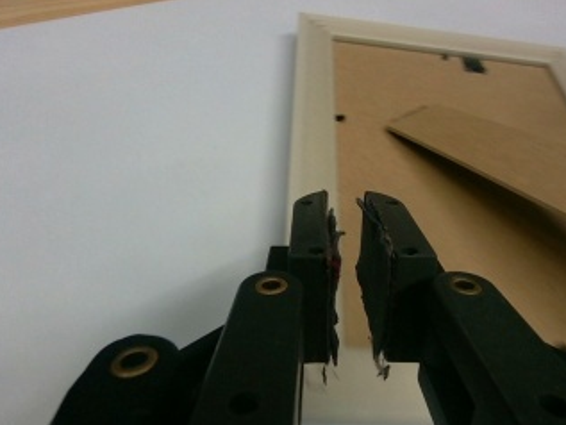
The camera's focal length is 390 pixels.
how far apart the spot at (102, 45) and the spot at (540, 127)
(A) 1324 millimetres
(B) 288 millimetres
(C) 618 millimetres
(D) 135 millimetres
(B)
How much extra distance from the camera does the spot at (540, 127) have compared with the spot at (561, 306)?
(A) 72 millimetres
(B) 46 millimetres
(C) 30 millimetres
(A)
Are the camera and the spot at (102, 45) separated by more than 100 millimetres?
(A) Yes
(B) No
(A)
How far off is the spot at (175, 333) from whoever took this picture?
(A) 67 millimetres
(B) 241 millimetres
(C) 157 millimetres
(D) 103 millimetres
(C)
